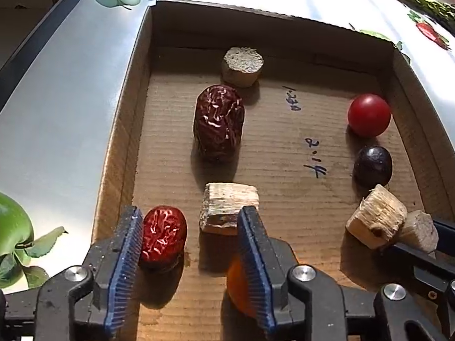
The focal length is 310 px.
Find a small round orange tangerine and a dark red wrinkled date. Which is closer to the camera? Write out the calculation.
Small round orange tangerine: at (235, 278), depth ≈ 11.2 cm
Dark red wrinkled date: at (221, 109), depth ≈ 15.7 cm
Compare the depths: 11.2 < 15.7
Closer to the camera: small round orange tangerine
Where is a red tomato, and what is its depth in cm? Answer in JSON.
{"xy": [368, 111], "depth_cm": 17.1}
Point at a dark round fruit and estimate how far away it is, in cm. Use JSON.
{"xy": [374, 163], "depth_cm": 15.4}
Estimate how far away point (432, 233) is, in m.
0.117
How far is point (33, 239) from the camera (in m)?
0.129
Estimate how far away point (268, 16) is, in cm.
19.9
